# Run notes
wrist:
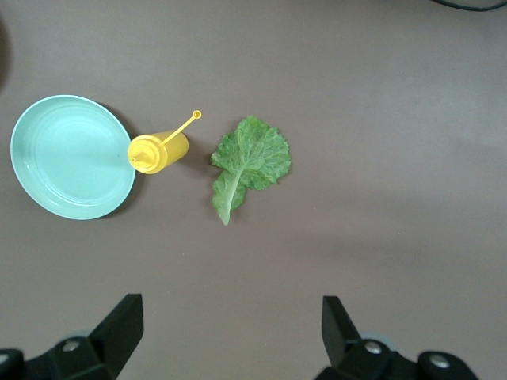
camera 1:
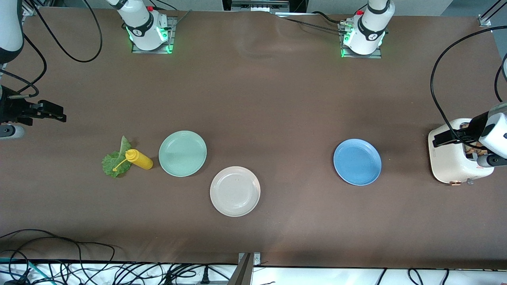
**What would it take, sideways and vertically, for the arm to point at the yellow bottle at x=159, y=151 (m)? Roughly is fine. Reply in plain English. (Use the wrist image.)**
You'd go 0.10 meters to the left and 0.08 meters up.

